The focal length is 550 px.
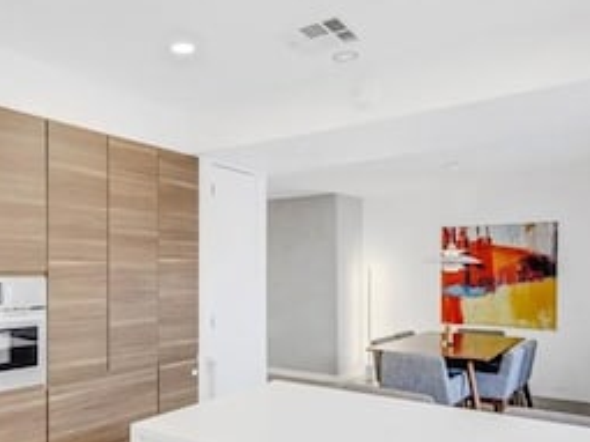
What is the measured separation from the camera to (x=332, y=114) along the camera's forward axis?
3299 millimetres

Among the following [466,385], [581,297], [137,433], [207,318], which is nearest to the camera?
[137,433]

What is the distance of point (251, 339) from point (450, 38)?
2549mm

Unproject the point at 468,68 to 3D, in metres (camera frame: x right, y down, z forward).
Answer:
(0.78, -0.71, 2.92)

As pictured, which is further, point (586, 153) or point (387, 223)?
point (387, 223)

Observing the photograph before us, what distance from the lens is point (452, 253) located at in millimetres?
6554

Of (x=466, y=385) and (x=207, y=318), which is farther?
(x=466, y=385)

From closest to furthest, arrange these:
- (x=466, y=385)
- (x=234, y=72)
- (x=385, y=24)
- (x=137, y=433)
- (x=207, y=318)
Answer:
(x=137, y=433)
(x=385, y=24)
(x=234, y=72)
(x=207, y=318)
(x=466, y=385)

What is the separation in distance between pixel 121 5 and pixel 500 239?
5378 millimetres

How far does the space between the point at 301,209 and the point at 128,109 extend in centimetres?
430

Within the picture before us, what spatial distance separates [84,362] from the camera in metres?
2.76

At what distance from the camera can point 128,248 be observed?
3.13m

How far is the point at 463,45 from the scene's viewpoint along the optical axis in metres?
2.90

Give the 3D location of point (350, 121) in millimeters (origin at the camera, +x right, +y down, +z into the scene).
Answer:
(263, -533, 3238)

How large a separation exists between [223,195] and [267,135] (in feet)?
2.52

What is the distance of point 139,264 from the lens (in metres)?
3.21

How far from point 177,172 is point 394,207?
14.4ft

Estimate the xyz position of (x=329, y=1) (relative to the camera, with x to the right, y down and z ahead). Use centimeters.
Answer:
(10, -88, 241)

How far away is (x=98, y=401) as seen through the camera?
9.27ft

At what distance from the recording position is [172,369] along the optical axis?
11.1ft

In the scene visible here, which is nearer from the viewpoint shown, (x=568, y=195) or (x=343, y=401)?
(x=343, y=401)

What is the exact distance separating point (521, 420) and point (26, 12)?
8.19ft

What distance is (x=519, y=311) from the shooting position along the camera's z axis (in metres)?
6.51
